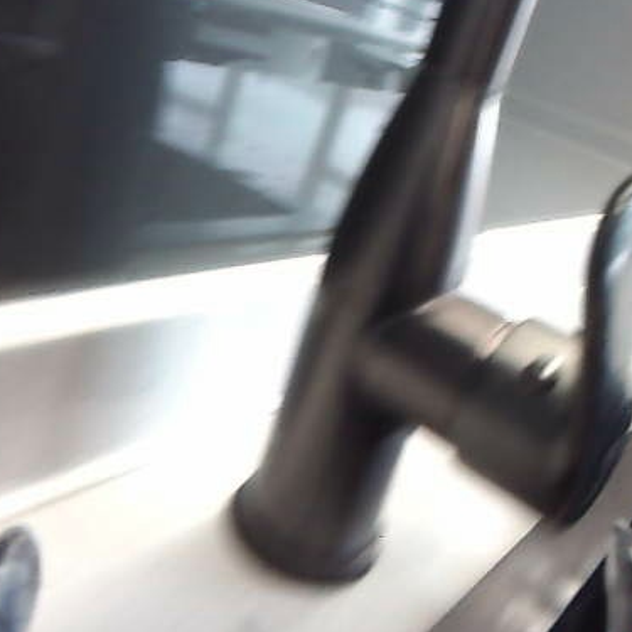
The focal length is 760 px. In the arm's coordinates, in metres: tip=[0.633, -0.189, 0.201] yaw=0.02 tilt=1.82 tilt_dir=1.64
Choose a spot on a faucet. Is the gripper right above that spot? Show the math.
Faucet: pixel (531, 400)
Where the gripper would land: below the picture
Offset right in the picture ~ 0.041 m
Offset up in the picture ~ 0.072 m
Picture right, in the arm's axes = (cos(yaw), sin(yaw)) = (cos(0.02), sin(0.02)) = (1.000, 0.020)
Picture up, in the arm's axes = (-sin(yaw), cos(yaw)) = (-0.020, 1.000)
Move = offset right * picture right + offset up * picture up = 0.041 * (1.000, 0.020) + 0.072 * (-0.020, 1.000) = (0.040, 0.073) m
Goal = tip + move = (0.633, -0.189) + (0.040, 0.073) = (0.673, -0.116) m
Length of the move = sqrt(0.040**2 + 0.073**2) = 0.083 m
Lined up (within 0.02 m)? 0.083 >= 0.02, so no
